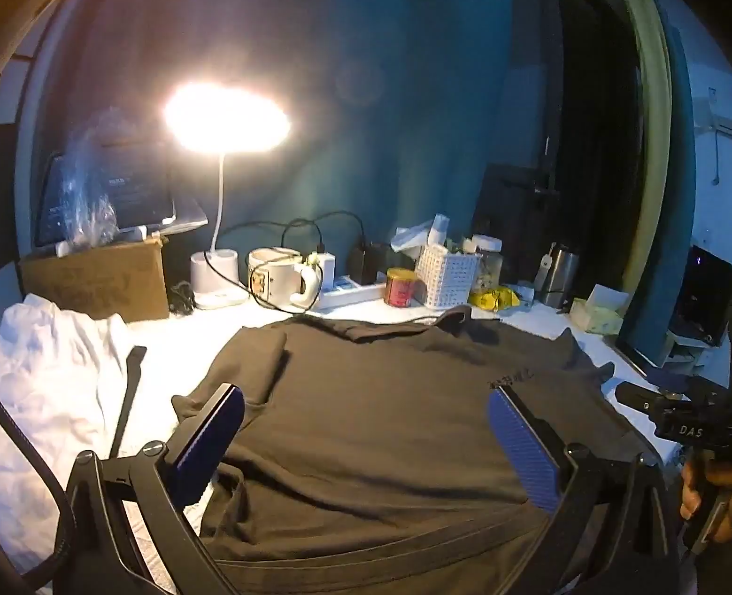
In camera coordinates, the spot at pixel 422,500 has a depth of 20.2cm.
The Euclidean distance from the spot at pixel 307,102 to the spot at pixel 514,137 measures 57.0cm.
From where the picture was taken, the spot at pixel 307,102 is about 40.4cm away.
